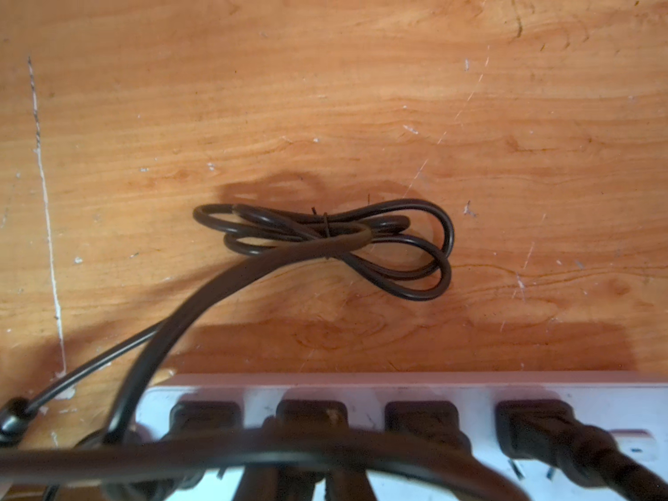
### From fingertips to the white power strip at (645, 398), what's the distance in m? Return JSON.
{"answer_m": 0.134}

